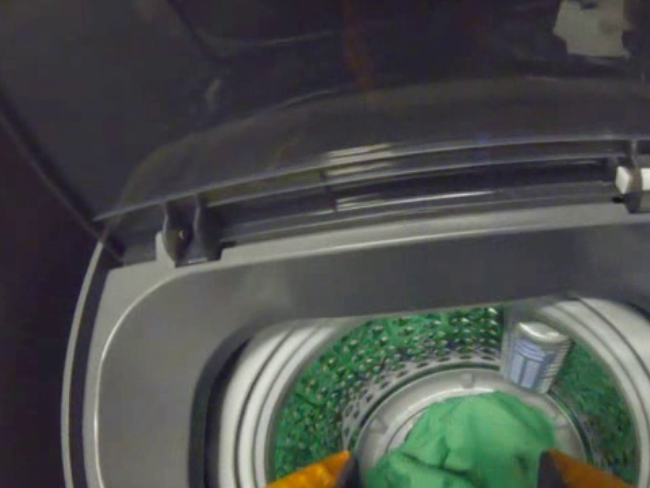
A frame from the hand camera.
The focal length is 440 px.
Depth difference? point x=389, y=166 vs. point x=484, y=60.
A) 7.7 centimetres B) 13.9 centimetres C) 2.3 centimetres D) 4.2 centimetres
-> D
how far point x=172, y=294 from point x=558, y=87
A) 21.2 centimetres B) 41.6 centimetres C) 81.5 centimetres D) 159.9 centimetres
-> A
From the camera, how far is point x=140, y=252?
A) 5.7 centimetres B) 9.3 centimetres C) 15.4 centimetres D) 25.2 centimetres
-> D
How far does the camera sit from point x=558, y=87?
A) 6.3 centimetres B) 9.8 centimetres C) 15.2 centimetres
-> C
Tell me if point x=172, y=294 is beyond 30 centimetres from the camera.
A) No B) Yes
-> A
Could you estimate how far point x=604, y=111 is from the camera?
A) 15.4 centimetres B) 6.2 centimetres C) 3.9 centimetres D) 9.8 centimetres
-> A
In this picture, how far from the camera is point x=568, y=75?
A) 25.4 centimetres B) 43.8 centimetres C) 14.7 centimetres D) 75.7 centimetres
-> C
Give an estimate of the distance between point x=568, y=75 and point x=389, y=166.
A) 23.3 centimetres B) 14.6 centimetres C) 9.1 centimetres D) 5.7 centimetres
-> C
